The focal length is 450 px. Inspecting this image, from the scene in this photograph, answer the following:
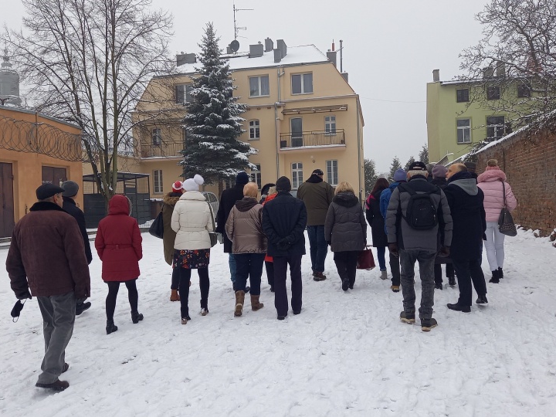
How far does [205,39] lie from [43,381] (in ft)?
95.2

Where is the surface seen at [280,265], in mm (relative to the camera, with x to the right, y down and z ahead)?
(33, 740, 5891)

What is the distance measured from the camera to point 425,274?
5.15 meters

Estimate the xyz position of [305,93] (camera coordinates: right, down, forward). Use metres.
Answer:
(2.04, -8.58, 33.87)

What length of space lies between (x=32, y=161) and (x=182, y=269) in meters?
11.7

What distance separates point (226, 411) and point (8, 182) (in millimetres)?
13688

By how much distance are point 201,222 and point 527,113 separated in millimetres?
11522

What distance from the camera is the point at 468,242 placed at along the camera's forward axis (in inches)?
217

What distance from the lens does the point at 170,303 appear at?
6.93 meters

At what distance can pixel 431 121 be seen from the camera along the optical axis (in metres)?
39.0

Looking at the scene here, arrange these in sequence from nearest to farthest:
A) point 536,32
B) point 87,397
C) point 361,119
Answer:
point 87,397, point 536,32, point 361,119

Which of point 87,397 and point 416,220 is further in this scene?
point 416,220

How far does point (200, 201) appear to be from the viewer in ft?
19.7

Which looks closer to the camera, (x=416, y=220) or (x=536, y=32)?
(x=416, y=220)

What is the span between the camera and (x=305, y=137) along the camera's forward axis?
1340 inches

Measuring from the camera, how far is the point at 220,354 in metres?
4.67

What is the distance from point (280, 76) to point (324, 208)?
90.0 feet

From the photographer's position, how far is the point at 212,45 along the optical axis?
29961 millimetres

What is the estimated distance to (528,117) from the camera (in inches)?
460

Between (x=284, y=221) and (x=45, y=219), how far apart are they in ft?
9.35

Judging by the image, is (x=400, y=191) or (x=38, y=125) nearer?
(x=400, y=191)

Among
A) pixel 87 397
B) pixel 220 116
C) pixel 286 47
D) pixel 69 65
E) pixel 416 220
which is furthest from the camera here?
pixel 286 47

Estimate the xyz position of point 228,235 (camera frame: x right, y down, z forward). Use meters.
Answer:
(-0.67, 0.36, 6.11)
